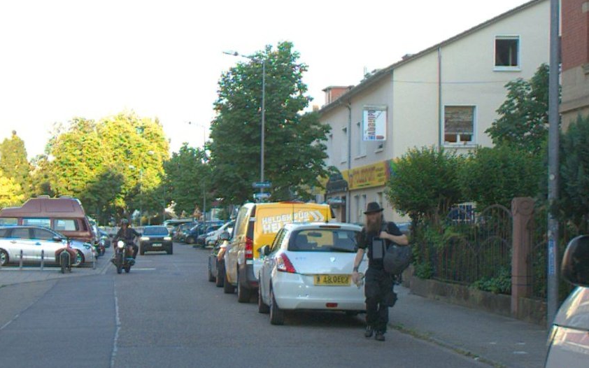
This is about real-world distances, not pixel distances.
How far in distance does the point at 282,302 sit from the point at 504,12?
36.5m

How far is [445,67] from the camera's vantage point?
166 feet

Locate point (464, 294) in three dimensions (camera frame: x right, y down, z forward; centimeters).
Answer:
(294, 185, 2008)

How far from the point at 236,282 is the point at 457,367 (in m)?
12.8

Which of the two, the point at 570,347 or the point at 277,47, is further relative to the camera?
the point at 277,47

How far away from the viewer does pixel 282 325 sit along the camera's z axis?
53.4 feet

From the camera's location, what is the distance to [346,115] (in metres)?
61.4

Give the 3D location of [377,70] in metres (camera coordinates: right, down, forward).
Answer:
(4.13, -5.44, 57.91)

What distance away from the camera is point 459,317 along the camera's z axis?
17412 millimetres

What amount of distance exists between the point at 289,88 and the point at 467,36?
26.4 ft

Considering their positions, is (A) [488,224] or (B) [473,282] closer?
(B) [473,282]

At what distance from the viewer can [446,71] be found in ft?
166

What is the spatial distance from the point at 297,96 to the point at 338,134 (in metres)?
11.5

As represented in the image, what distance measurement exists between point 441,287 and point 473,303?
6.33ft

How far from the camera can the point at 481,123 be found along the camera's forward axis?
50.6 meters

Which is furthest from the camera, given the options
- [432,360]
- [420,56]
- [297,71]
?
[297,71]

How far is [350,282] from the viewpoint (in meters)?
16.3

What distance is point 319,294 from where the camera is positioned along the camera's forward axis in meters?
16.4

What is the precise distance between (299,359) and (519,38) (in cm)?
4081

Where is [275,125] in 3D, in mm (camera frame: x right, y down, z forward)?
(-878, -2507, 51457)

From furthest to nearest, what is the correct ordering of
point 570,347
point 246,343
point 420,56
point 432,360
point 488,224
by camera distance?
point 420,56
point 488,224
point 246,343
point 432,360
point 570,347

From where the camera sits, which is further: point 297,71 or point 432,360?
point 297,71

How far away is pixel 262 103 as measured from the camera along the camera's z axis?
5200cm
